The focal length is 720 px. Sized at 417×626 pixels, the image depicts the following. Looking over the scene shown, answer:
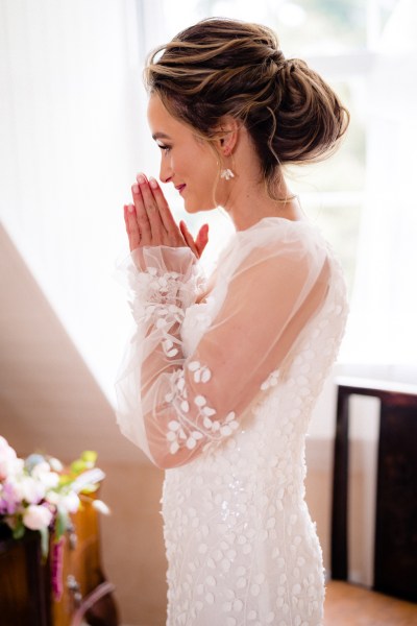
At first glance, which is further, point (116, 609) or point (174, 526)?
point (116, 609)

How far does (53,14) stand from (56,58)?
107mm

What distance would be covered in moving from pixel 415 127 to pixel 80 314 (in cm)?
109

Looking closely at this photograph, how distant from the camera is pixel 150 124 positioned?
1.29 metres

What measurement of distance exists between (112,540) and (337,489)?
979 mm

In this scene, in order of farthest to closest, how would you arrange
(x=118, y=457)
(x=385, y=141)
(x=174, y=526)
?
(x=118, y=457)
(x=385, y=141)
(x=174, y=526)

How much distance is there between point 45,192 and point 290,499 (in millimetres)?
955

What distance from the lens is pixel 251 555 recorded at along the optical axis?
123 centimetres

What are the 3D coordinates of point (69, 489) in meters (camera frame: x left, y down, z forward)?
(0.36, 0.46, 1.86)

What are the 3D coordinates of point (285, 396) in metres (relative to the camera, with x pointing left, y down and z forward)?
(-0.13, 0.14, 1.22)

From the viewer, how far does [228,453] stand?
1.25m

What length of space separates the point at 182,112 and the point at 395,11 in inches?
44.0

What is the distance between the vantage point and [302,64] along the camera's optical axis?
1.29 meters

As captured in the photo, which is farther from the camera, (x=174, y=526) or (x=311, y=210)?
(x=311, y=210)

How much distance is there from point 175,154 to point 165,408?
45 centimetres

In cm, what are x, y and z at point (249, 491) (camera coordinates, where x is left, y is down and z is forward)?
(-7, 31, 123)

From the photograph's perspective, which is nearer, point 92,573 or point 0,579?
point 0,579

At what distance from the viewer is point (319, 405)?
2.27m

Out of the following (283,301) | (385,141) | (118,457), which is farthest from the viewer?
(118,457)

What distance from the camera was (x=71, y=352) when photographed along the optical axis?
2.02m

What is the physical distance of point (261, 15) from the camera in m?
2.21

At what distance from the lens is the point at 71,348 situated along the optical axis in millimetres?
2006

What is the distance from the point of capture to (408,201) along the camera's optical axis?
2.12 metres
